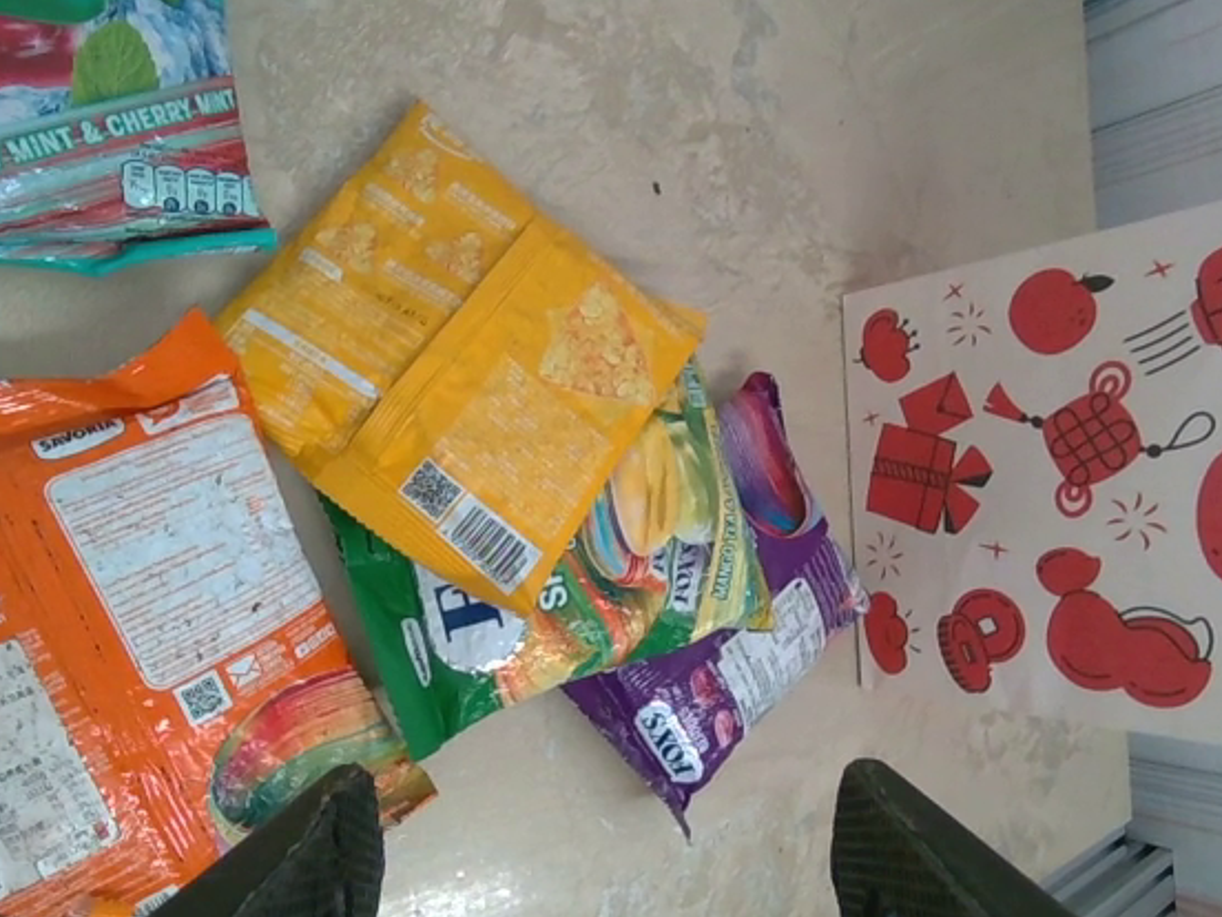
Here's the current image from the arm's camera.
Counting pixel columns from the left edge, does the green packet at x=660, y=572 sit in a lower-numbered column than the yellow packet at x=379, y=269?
no
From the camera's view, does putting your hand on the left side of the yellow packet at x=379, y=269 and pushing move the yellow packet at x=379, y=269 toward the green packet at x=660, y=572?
yes
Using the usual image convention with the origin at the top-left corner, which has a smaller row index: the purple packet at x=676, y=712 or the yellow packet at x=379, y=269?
the yellow packet
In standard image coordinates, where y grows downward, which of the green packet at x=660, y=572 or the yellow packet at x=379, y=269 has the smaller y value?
the yellow packet
